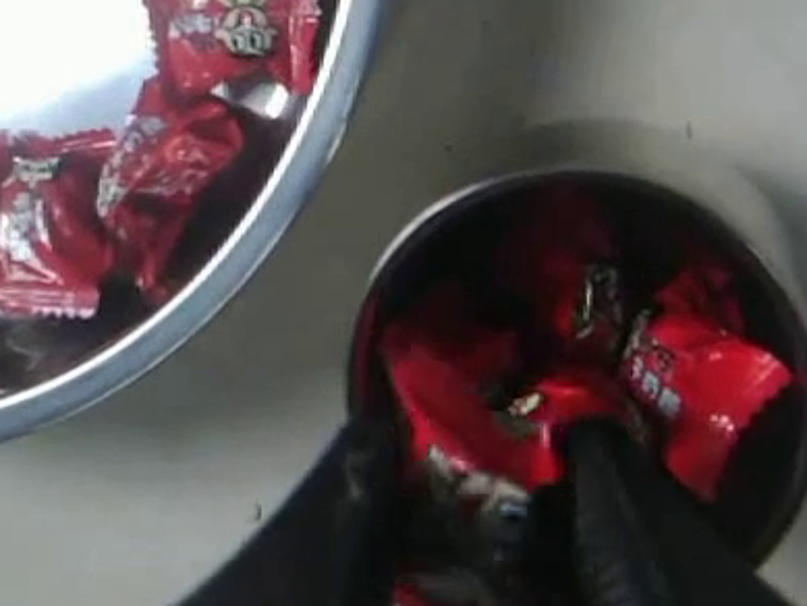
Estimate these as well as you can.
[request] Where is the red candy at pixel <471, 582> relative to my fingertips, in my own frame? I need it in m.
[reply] left: 0.002, down: 0.000, back: 0.015
